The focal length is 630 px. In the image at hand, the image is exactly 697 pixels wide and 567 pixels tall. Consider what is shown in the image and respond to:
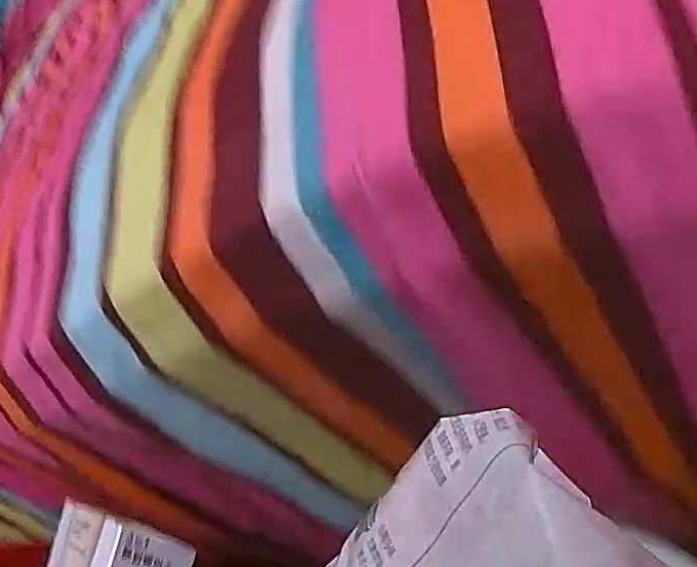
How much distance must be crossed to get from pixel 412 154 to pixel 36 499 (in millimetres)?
354

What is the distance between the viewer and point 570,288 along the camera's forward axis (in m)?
0.149

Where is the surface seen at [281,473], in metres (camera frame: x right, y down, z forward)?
(-0.031, 0.082, 0.269)

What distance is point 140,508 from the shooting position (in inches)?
13.45

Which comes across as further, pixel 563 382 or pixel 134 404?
pixel 134 404

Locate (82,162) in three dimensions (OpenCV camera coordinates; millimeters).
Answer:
(-122, -60, 268)

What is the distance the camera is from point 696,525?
278mm

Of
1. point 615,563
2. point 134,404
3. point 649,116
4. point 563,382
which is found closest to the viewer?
point 615,563

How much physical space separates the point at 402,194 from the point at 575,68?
49mm

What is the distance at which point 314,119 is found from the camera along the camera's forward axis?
16.6 cm

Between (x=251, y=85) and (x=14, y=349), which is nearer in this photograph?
(x=251, y=85)

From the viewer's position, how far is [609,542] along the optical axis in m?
0.076

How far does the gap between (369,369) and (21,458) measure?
0.786 feet

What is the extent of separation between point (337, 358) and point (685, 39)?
0.132 m

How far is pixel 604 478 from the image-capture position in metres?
0.223

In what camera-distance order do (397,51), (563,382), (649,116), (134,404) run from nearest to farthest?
(649,116)
(397,51)
(563,382)
(134,404)

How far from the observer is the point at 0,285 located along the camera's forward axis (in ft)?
0.968

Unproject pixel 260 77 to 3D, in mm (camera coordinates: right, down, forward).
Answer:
(-29, -65, 191)

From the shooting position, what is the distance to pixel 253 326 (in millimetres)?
191

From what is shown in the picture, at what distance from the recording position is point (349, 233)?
0.160 m

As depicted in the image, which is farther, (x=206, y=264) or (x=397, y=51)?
(x=206, y=264)

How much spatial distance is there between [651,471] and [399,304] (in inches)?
5.07
